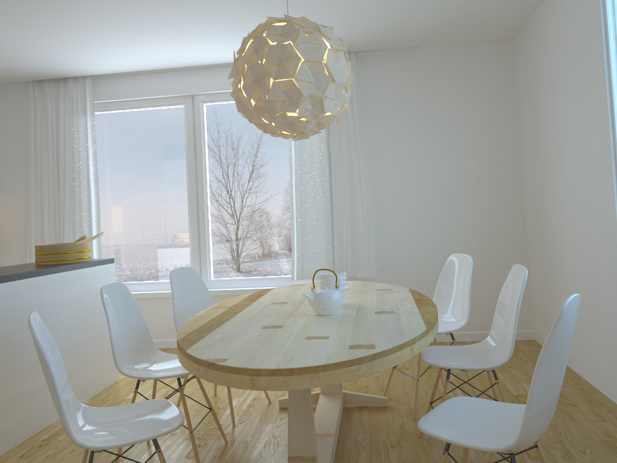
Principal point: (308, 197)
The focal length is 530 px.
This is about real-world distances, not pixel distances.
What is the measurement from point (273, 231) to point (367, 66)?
1806mm

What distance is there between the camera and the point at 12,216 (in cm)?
542

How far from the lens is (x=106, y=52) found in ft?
15.1

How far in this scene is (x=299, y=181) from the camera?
5.02 meters

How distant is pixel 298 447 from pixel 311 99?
1.51 m

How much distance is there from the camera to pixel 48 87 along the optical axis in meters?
5.35

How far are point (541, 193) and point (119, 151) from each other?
3975mm

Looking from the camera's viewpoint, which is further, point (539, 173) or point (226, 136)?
point (226, 136)

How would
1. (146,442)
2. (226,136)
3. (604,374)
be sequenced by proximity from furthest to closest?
1. (226,136)
2. (604,374)
3. (146,442)

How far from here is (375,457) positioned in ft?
8.51

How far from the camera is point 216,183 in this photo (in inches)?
207

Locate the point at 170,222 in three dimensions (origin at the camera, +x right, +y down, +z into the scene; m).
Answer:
(-1.37, 0.25, 5.31)

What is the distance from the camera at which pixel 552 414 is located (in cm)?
164

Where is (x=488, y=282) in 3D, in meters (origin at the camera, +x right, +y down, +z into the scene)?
(1.62, 0.76, 4.82)

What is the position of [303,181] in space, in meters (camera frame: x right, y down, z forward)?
(-0.05, -0.15, 4.96)

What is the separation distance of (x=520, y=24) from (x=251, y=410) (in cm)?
367

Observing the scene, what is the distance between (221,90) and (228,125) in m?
0.34

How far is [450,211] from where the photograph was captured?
488 cm

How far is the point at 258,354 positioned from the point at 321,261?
122 inches

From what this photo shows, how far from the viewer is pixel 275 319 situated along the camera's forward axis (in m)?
2.43

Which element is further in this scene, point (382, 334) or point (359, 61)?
point (359, 61)

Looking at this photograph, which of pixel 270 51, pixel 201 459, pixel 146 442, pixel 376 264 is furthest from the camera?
pixel 376 264

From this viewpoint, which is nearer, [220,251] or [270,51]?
[270,51]
